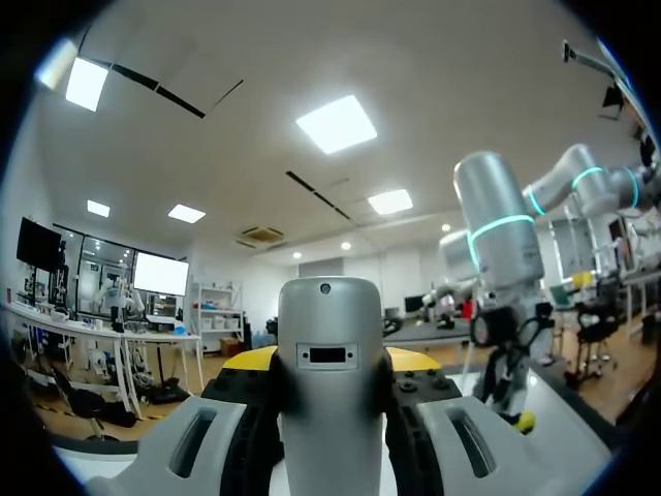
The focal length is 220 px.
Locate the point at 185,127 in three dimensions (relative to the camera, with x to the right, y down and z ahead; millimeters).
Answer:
(-1498, -1279, 1517)

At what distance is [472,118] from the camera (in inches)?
63.39

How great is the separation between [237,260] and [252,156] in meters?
3.457

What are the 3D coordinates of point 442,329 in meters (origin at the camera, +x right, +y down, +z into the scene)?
(0.959, 0.658, 1.721)

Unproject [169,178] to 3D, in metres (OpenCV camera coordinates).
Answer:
(-2.216, -1.037, 2.173)

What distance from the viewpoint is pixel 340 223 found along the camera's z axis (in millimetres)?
4210

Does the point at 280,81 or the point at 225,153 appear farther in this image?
the point at 225,153

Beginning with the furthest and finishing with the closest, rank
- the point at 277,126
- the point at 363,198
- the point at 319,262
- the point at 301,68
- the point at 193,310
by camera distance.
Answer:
the point at 319,262, the point at 193,310, the point at 363,198, the point at 277,126, the point at 301,68

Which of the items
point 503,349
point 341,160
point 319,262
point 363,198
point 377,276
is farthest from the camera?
point 319,262

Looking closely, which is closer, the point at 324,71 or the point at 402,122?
the point at 324,71

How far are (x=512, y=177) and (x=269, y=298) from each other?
5.739 metres

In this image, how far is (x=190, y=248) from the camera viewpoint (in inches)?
167.88

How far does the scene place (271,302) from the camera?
5467mm

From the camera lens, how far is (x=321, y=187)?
297.3 centimetres

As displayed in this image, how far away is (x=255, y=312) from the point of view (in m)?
5.083

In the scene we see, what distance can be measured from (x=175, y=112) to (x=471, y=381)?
266.0 centimetres

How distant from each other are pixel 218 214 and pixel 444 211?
4.098m

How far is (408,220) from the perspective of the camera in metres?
3.995

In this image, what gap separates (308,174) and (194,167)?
148.2cm

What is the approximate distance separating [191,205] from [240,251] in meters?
2.334

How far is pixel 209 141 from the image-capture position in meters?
1.801

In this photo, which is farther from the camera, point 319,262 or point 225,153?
point 319,262

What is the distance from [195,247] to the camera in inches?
168.84
